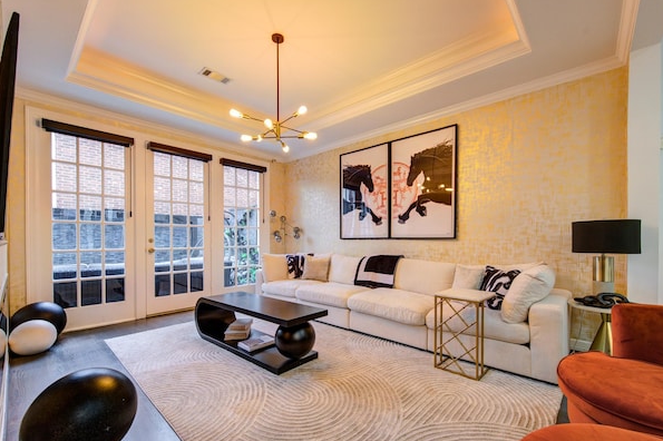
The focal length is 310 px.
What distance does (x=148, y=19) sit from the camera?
2569 mm

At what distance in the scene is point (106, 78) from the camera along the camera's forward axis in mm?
3254

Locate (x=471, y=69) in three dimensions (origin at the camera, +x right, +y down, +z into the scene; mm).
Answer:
(1331, -1428, 2897)

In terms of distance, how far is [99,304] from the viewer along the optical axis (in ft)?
12.3

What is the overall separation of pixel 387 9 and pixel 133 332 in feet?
13.5

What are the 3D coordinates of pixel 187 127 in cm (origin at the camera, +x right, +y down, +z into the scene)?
(-203, -131, 437)

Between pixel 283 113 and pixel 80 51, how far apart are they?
7.46 ft

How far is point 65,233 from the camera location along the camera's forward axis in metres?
3.57

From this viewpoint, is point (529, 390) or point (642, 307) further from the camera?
point (529, 390)

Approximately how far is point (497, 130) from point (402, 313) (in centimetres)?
221

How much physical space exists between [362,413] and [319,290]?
204 cm

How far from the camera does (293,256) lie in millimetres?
4819

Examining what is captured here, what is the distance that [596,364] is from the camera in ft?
4.89

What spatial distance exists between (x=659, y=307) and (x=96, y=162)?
527 cm

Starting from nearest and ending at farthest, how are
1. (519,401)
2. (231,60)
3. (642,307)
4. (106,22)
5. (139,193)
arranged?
(642,307)
(519,401)
(106,22)
(231,60)
(139,193)

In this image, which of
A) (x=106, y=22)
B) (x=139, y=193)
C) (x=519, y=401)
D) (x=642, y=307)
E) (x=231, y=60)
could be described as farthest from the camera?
(x=139, y=193)

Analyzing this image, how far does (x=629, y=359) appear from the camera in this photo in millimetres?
1587

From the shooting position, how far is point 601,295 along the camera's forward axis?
2379 millimetres

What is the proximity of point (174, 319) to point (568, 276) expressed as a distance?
4496 mm

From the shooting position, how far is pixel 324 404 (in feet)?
6.50

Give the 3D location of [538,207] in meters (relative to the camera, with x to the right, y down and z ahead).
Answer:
(2.06, -0.13, 3.02)

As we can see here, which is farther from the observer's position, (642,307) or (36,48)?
(36,48)
